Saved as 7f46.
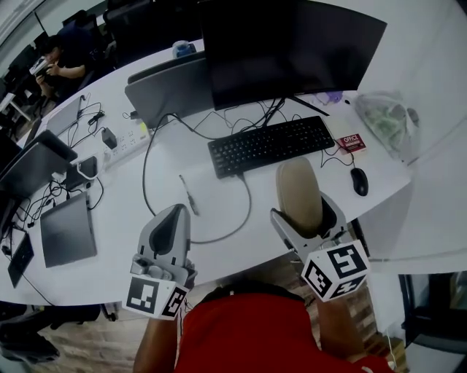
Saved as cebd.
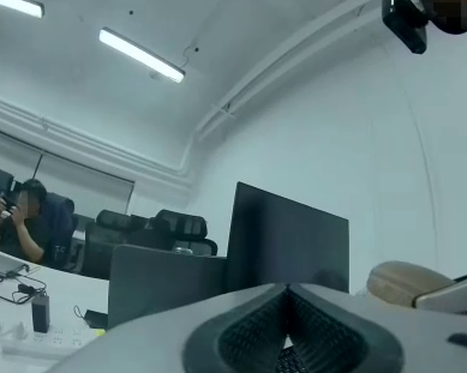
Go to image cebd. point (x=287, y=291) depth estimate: 0.09 metres
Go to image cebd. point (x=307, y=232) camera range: 0.58 metres
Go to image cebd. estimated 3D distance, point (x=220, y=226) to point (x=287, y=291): 2.22 metres
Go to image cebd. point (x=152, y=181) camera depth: 3.34 metres
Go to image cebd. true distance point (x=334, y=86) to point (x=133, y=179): 3.39 metres
